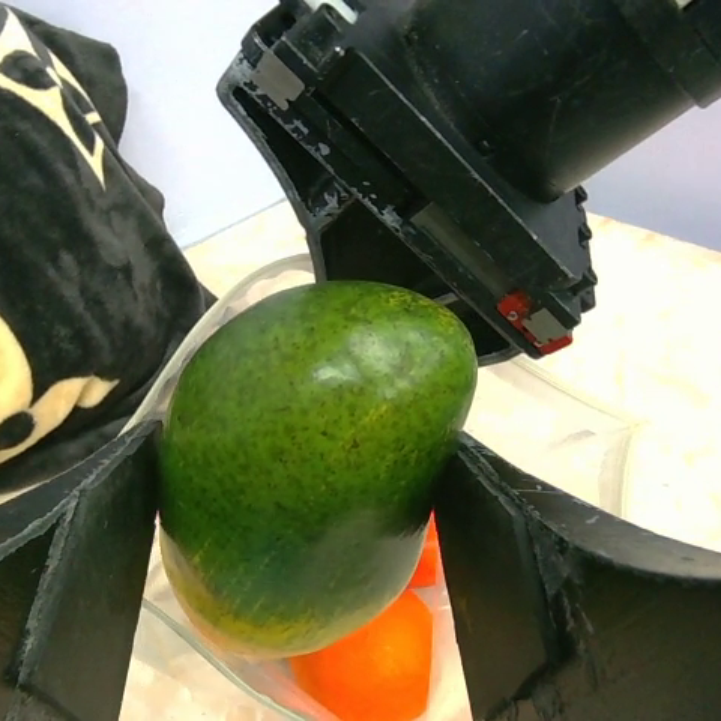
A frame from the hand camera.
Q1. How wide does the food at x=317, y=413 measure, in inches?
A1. 2.3 in

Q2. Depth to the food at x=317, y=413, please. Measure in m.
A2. 0.105 m

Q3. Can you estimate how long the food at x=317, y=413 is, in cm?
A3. 8.4 cm

